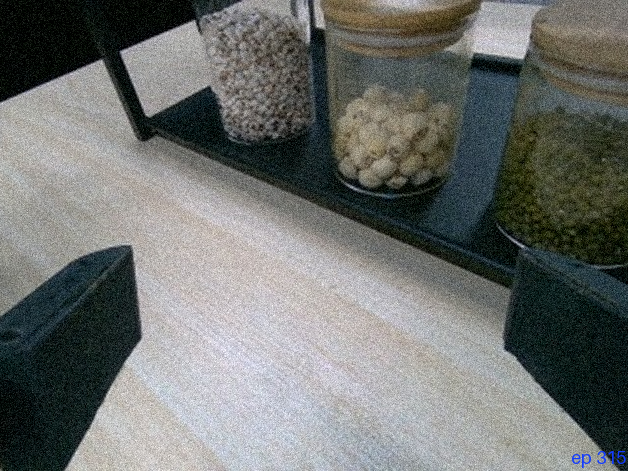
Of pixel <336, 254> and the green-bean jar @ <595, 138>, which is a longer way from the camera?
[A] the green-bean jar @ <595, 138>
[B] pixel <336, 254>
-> B
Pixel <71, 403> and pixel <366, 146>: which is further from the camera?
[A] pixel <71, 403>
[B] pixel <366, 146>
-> B
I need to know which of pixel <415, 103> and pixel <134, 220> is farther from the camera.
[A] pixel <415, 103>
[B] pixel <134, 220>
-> B
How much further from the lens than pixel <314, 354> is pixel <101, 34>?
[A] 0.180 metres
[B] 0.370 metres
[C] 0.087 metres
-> C
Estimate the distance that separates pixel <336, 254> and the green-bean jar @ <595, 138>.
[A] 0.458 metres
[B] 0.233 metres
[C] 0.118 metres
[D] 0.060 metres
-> C
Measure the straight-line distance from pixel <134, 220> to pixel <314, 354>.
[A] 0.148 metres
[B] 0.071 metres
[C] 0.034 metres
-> A
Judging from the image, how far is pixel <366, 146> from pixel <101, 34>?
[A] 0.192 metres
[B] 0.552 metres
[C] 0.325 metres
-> A
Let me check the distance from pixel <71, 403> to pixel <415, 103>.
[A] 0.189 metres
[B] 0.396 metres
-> A
